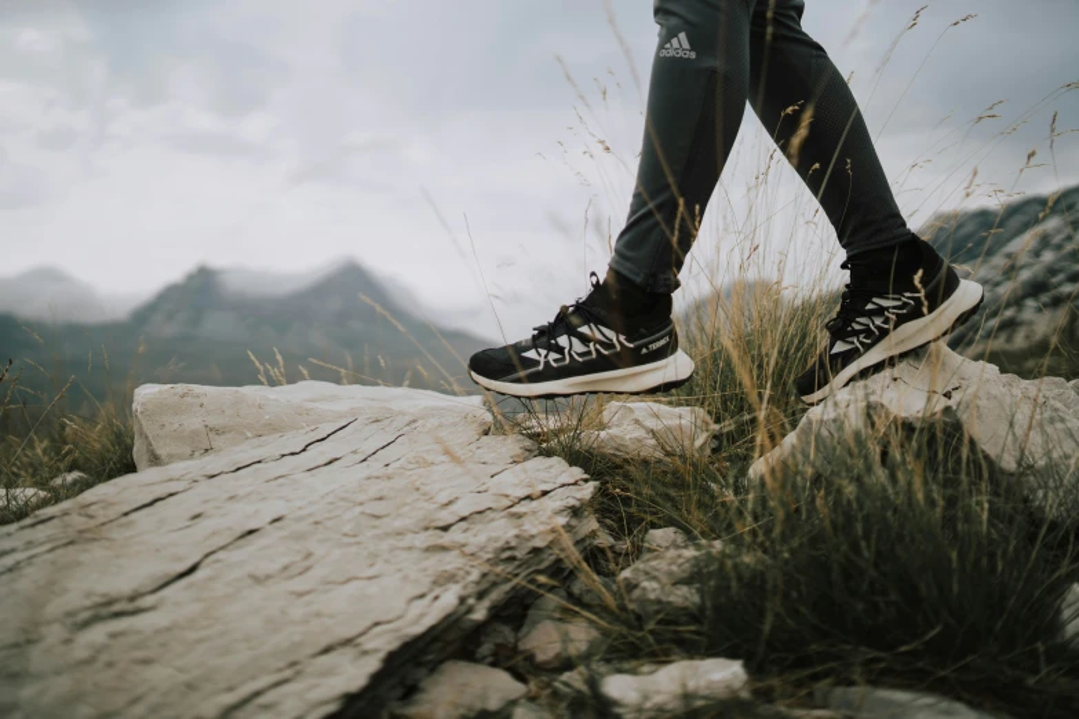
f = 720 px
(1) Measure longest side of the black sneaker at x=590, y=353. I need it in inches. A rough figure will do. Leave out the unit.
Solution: 11
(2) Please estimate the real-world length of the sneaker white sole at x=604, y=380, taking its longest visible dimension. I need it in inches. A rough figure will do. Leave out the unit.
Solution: 11
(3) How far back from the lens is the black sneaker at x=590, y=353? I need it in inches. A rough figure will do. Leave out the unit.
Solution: 39
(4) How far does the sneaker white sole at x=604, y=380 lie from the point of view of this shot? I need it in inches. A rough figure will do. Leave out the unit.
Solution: 39
